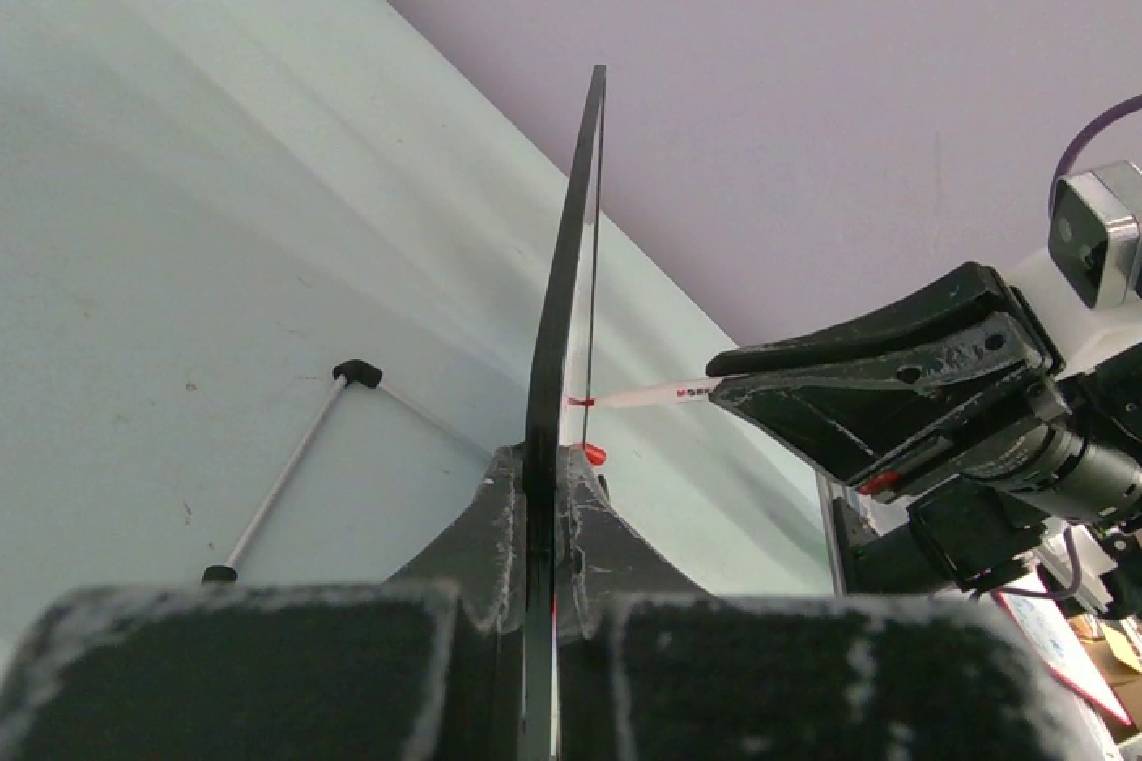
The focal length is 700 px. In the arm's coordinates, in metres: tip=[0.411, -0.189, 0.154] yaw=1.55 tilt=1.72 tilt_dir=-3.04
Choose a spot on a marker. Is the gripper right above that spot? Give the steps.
Marker: at (689, 389)
Going straight down, the gripper lands at: (250, 722)
Gap right in the image: about 0.111 m
Gap up in the image: about 0.141 m
Image right, in the arm's axes = (cos(yaw), sin(yaw)) = (cos(1.55), sin(1.55)) = (0.021, 1.000)
Image up, in the arm's axes = (-sin(yaw), cos(yaw)) = (-1.000, 0.021)
Move = gap right * image right + gap up * image up = 0.111 * (0.021, 1.000) + 0.141 * (-1.000, 0.021) = (-0.139, 0.114) m
Target = tip + move = (0.411, -0.189) + (-0.139, 0.114) = (0.272, -0.075) m
Length of the move = sqrt((-0.139)^2 + 0.114^2) = 0.180 m
Lined up (within 0.02 m)? 0.180 >= 0.02, so no
